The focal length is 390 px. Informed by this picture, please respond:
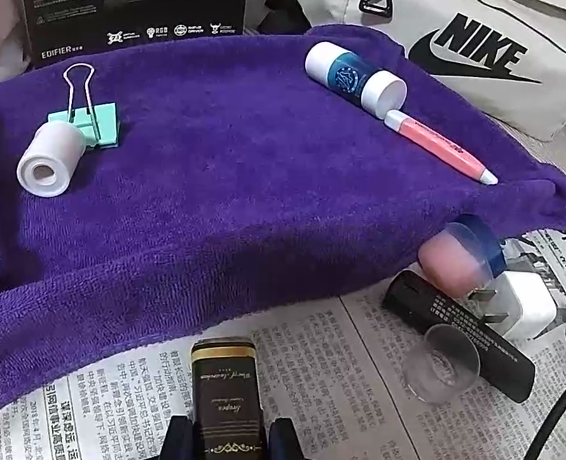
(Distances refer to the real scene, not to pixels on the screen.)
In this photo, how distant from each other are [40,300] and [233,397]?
67 millimetres

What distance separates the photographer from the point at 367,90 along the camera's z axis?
0.262m

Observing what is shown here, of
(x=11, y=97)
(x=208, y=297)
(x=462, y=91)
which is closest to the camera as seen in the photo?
(x=208, y=297)

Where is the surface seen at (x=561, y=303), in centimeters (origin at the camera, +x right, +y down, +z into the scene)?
(17.0, 3.0, 19.1)

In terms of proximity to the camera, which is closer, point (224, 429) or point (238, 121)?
point (224, 429)

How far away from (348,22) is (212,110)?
0.185 m

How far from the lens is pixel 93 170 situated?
0.190 metres

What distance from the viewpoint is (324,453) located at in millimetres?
113

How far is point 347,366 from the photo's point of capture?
139mm

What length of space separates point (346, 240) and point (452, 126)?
19.5 centimetres

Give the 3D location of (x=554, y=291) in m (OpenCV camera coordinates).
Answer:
(0.168, 0.025, 0.196)

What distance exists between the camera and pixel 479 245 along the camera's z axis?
0.519 ft

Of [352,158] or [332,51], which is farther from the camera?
[332,51]

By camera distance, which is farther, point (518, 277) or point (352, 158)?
point (352, 158)

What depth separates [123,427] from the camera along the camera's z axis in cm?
10.8

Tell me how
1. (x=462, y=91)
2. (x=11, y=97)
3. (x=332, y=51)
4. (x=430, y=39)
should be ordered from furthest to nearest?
1. (x=462, y=91)
2. (x=430, y=39)
3. (x=332, y=51)
4. (x=11, y=97)

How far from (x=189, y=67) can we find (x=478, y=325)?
0.247 meters

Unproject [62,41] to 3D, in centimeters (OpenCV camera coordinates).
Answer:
(-19.4, -19.5, 29.9)

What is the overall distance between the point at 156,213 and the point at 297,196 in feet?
0.225

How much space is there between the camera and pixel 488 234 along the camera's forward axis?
16.2 centimetres

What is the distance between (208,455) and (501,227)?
194 millimetres

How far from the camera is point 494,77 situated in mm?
333

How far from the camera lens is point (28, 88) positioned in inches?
8.40
